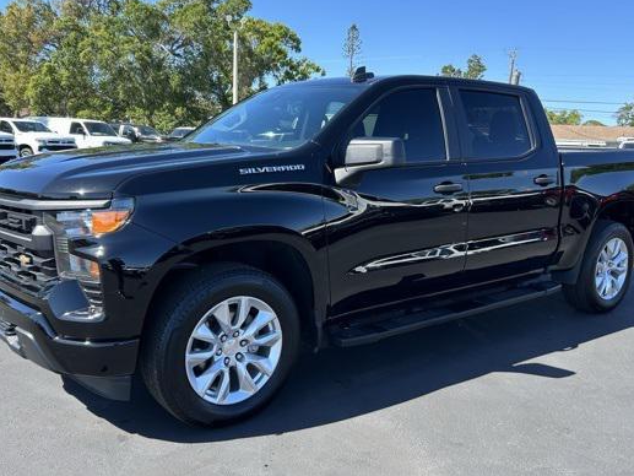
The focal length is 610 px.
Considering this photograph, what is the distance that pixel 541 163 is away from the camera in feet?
15.8

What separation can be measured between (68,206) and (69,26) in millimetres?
38541

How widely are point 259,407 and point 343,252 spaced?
3.32 feet

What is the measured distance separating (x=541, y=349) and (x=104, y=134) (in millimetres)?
22819

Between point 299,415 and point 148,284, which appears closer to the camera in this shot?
point 148,284

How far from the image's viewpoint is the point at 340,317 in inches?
147

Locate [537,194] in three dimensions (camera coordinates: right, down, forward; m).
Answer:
(1.72, -0.34, 4.72)

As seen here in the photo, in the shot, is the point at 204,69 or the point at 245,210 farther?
the point at 204,69

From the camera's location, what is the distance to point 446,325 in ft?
17.1

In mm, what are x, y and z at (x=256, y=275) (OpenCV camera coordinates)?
(-324, 201, 3259)

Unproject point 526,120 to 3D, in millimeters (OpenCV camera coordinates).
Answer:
(1712, -957, 4952)

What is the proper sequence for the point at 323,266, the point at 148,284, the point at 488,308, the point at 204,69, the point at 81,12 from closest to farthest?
the point at 148,284, the point at 323,266, the point at 488,308, the point at 204,69, the point at 81,12

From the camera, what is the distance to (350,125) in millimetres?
3681

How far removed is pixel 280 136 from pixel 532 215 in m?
2.14

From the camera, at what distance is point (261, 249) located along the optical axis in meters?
3.45

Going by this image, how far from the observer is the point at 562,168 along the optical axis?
4.95m

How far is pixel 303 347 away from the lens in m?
4.48

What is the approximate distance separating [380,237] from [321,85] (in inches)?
50.6

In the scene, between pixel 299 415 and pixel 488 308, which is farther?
pixel 488 308

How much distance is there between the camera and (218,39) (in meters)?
33.8

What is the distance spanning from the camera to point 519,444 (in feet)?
10.8

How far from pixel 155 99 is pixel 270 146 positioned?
1238 inches

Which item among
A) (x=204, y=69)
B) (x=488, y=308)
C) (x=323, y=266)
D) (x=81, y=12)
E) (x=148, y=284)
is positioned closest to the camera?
(x=148, y=284)
